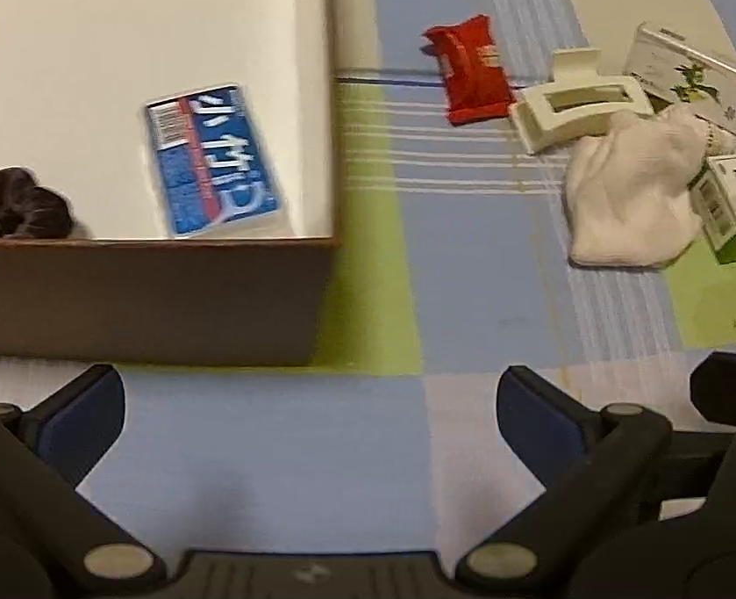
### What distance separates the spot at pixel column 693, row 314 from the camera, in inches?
Somewhere near 12.9 inches.

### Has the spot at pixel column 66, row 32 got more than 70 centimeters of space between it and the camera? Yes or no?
no

